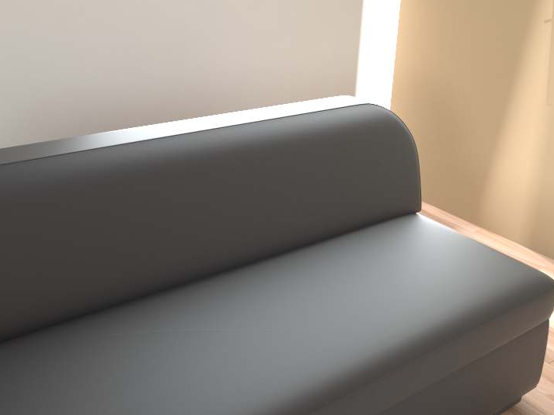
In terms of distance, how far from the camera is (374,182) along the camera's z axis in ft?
8.06

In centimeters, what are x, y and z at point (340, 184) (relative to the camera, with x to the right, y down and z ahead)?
(22, -8, 237)

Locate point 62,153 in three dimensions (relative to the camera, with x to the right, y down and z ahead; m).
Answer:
(-0.59, -0.15, 1.88)

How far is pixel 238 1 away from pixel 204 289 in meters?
1.57

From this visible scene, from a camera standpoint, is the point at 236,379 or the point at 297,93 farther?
the point at 297,93

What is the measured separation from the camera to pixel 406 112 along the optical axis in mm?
3857

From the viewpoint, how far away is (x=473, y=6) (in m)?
3.35

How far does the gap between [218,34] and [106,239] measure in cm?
147

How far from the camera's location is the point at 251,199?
215 cm

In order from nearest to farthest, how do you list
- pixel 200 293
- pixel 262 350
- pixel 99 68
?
pixel 262 350 < pixel 200 293 < pixel 99 68

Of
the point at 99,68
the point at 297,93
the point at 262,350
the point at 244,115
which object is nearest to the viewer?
the point at 262,350

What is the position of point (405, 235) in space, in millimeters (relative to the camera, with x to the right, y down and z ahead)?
(435, 90, 2389)

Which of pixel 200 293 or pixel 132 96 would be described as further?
pixel 132 96

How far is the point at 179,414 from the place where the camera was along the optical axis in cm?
153

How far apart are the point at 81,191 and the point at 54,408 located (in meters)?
0.57

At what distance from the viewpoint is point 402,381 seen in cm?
180

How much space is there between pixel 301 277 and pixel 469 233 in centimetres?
174

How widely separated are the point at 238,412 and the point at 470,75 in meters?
2.45

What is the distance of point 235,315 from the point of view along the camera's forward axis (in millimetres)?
1881

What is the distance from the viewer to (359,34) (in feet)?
11.8

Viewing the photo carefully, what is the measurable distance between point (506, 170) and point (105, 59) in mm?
2016

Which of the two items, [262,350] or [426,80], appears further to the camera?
[426,80]

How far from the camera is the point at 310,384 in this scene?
1659 mm
